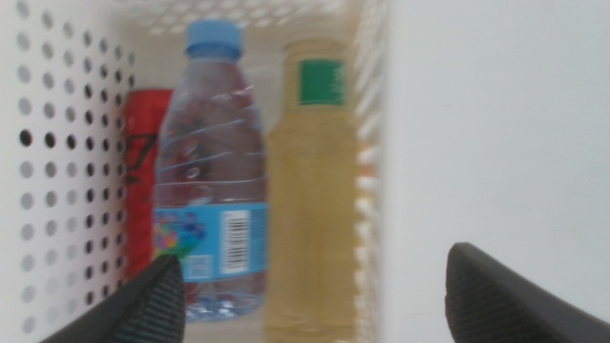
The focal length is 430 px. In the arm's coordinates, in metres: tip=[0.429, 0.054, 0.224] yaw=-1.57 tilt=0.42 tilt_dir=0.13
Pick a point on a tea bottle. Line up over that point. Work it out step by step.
Tea bottle: pixel (310, 201)
Where the gripper would land: (327, 237)
Error right in the image ≈ -0.010 m
Error up in the image ≈ 0.021 m
Image right, in the arm's axes = (cos(yaw), sin(yaw)) = (cos(-1.57), sin(-1.57)) = (0.001, -1.000)
Image up, in the arm's axes = (-sin(yaw), cos(yaw)) = (1.000, 0.001)
Move = error right × image right + error up × image up = -0.010 × (0.001, -1.000) + 0.021 × (1.000, 0.001) = (0.021, 0.010) m
Goal = tip + move = (0.429, 0.054) + (0.021, 0.010) = (0.450, 0.064) m
Length of the move = √(0.021² + 0.010²) = 0.023 m
Already lined up (within 0.02 m)? 0.023 ≥ 0.02, so no
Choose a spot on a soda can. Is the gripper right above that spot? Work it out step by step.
Soda can: pixel (144, 181)
Where the gripper would land: (327, 237)
Error right in the image ≈ -0.120 m
Error up in the image ≈ 0.037 m
Image right, in the arm's axes = (cos(yaw), sin(yaw)) = (cos(-1.57), sin(-1.57)) = (0.001, -1.000)
Image up, in the arm's axes = (-sin(yaw), cos(yaw)) = (1.000, 0.001)
Move = error right × image right + error up × image up = -0.120 × (0.001, -1.000) + 0.037 × (1.000, 0.001) = (0.037, 0.120) m
Goal = tip + move = (0.429, 0.054) + (0.037, 0.120) = (0.466, 0.174) m
Length of the move = √(0.037² + 0.120²) = 0.126 m
Lined up (within 0.02 m)? 0.126 ≥ 0.02, so no
